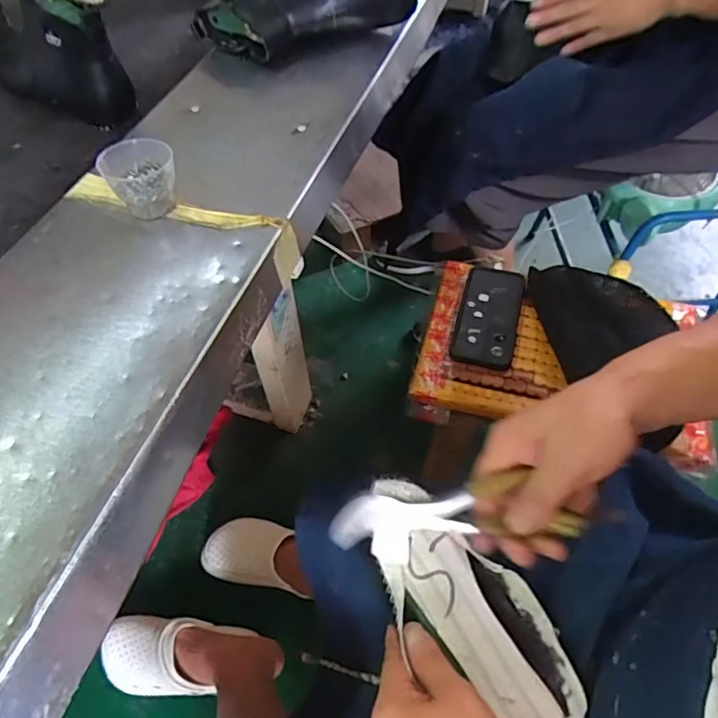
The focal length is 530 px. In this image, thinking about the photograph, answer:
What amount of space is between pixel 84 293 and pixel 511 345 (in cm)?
49.8

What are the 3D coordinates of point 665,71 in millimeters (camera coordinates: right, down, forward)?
(449, -420, 778)

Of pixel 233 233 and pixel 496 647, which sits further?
pixel 233 233

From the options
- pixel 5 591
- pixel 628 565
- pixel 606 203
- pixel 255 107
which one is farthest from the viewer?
pixel 606 203

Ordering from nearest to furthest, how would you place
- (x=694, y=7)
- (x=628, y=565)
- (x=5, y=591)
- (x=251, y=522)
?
1. (x=5, y=591)
2. (x=628, y=565)
3. (x=694, y=7)
4. (x=251, y=522)

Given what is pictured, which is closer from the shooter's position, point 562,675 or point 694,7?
point 562,675

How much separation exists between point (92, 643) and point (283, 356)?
2.019 ft

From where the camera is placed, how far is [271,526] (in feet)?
3.274

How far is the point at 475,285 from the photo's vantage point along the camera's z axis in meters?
0.745

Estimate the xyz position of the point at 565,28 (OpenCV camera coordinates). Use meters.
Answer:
(0.319, -0.511, 0.821)

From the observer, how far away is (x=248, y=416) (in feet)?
3.649

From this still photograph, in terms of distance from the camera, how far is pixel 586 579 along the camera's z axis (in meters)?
0.434

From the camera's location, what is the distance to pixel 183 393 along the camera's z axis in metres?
0.385

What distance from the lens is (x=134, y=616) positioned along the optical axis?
36.24 inches

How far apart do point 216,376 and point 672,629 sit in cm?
35.3

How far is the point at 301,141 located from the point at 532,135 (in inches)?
16.28

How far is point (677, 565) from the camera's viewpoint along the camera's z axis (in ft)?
1.319

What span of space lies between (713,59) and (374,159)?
2.904 feet

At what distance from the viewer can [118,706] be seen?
86.7cm

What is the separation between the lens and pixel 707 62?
29.66 inches

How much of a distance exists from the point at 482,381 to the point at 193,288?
38.4 centimetres

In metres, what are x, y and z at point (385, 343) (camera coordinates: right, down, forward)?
(0.065, -0.037, 1.295)

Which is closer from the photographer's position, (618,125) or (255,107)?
(255,107)
